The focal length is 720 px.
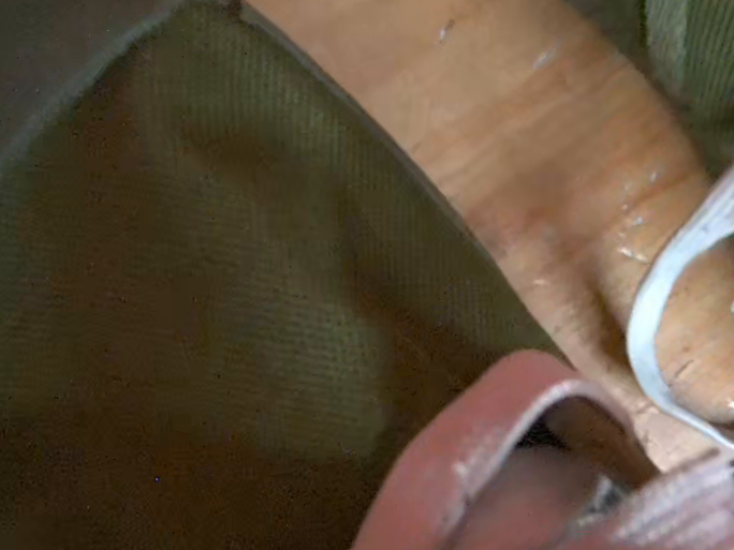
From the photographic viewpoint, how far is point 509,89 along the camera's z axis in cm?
15.4

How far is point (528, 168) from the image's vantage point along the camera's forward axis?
0.512 ft

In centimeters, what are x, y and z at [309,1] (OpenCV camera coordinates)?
(-0.9, -4.6, 14.5)

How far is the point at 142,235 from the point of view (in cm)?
10.7

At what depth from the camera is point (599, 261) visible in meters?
0.161

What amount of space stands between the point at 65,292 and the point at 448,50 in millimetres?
84

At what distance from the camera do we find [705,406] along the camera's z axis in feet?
0.555

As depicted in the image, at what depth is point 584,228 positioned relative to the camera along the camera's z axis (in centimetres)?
15.9

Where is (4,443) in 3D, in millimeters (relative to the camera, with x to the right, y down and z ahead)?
(-47, 22, 106)

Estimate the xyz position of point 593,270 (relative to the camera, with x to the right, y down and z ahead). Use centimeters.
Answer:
(5.2, -0.1, 16.0)

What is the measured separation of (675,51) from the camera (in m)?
0.116

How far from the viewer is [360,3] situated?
0.147 meters

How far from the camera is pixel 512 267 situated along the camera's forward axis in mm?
156
